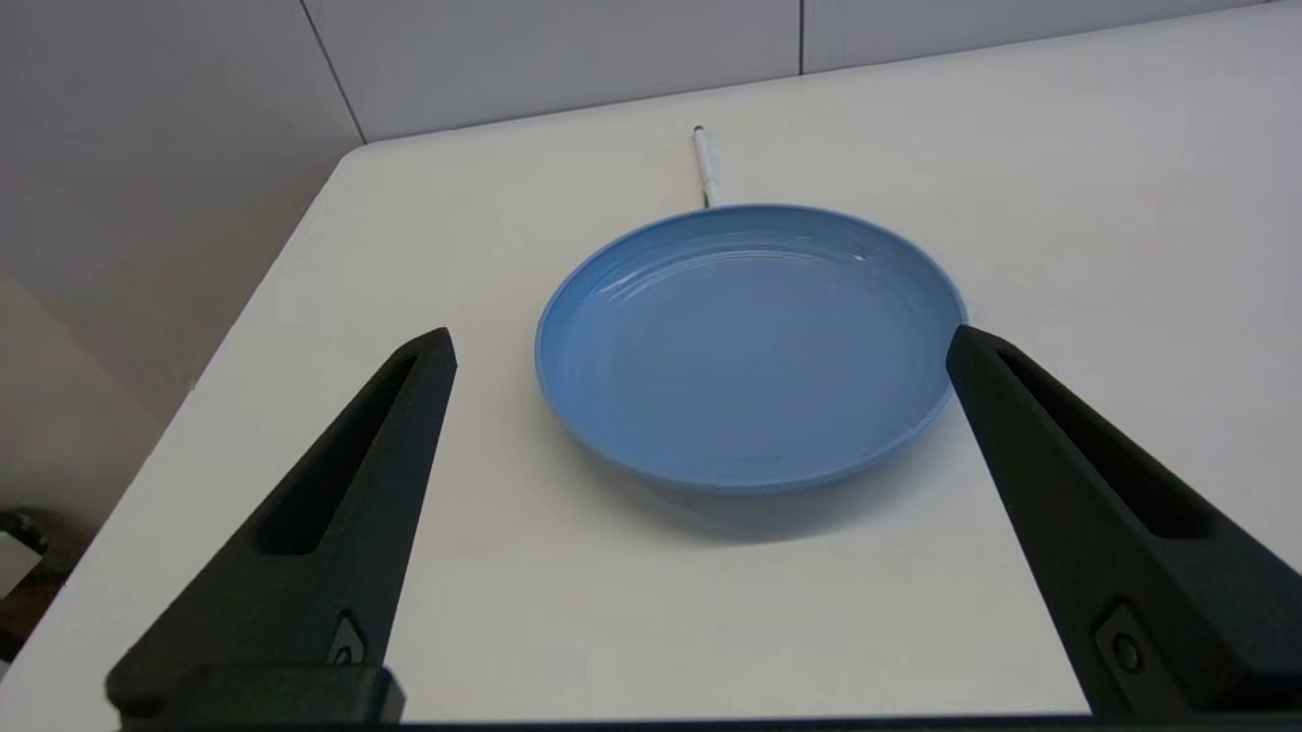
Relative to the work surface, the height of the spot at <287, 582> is 170 millimeters.
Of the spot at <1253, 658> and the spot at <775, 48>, the spot at <775, 48> is lower.
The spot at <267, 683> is 173 millimeters above the work surface.
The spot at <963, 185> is 0 millimeters above the work surface.
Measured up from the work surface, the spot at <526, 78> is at 34 millimeters.
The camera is 228 millimeters above the work surface.
